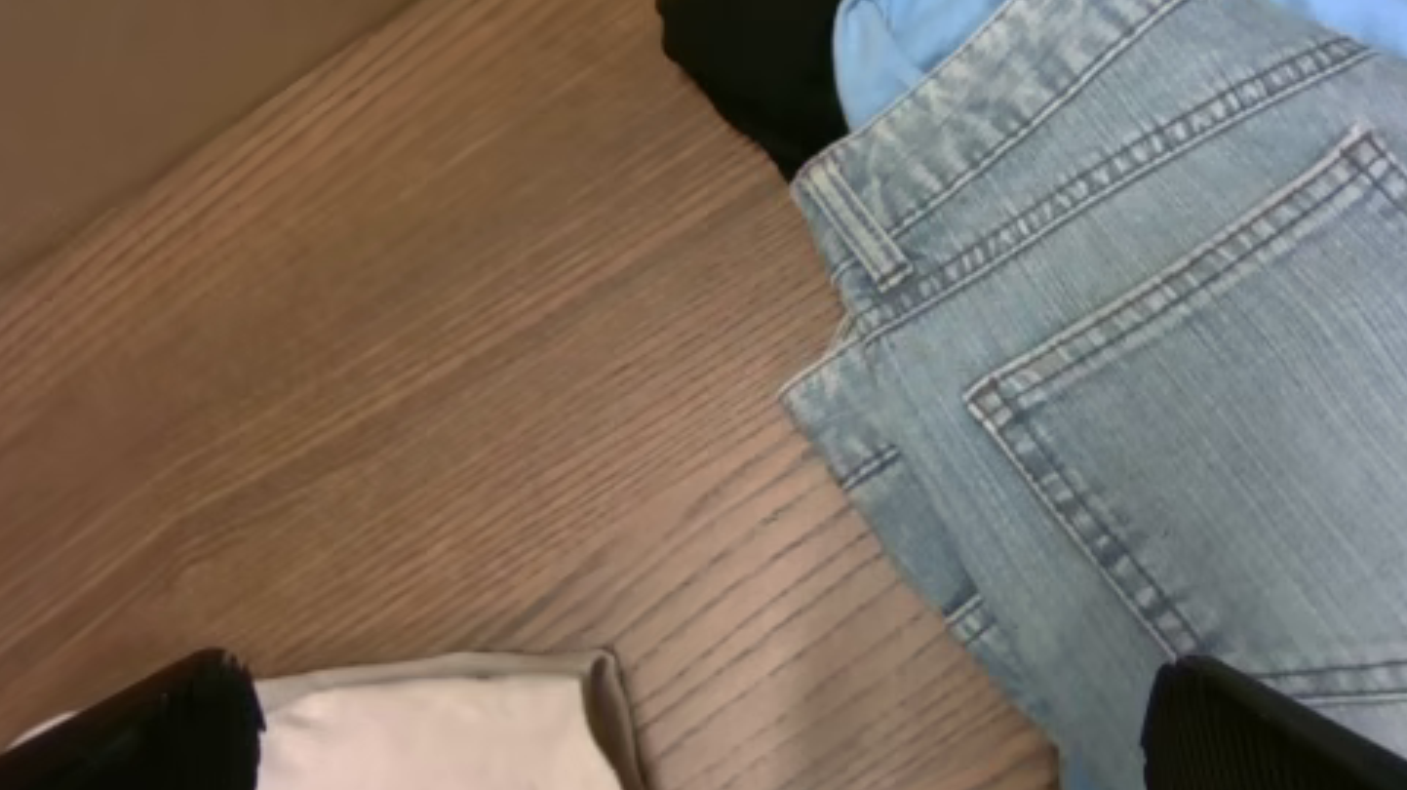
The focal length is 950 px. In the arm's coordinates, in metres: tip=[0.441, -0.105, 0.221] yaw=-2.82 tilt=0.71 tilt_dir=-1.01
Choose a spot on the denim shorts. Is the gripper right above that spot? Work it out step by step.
Denim shorts: at (1218, 402)
Where the gripper would land: (843, 638)
Gap right in the picture ≈ 0.107 m
Gap up in the picture ≈ 0.064 m
Picture right, in the arm's axes = (cos(yaw), sin(yaw)) = (cos(-2.82), sin(-2.82)) = (-0.949, -0.316)
Picture up, in the arm's axes = (-sin(yaw), cos(yaw)) = (0.316, -0.949)
Move = gap right × picture right + gap up × picture up = 0.107 × (-0.949, -0.316) + 0.064 × (0.316, -0.949) = (-0.081, -0.095) m
Target = tip + move = (0.441, -0.105) + (-0.081, -0.095) = (0.360, -0.200) m
Length of the move = √((-0.081)² + (-0.095)²) = 0.125 m
Lined up (within 0.02 m)? 0.125 ≥ 0.02, so no
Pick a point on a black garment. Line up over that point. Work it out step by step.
Black garment: at (750, 10)
Where the gripper would land: (843, 638)
Gap right in the picture ≈ -0.023 m
Gap up in the picture ≈ 0.218 m
Picture right, in the arm's axes = (cos(yaw), sin(yaw)) = (cos(-2.82), sin(-2.82)) = (-0.949, -0.316)
Picture up, in the arm's axes = (-sin(yaw), cos(yaw)) = (0.316, -0.949)
Move = gap right × picture right + gap up × picture up = -0.023 × (-0.949, -0.316) + 0.218 × (0.316, -0.949) = (0.091, -0.200) m
Target = tip + move = (0.441, -0.105) + (0.091, -0.200) = (0.532, -0.305) m
Length of the move = √(0.091² + (-0.200)²) = 0.220 m
Lined up already (within 0.02 m)? 0.220 ≥ 0.02, so no
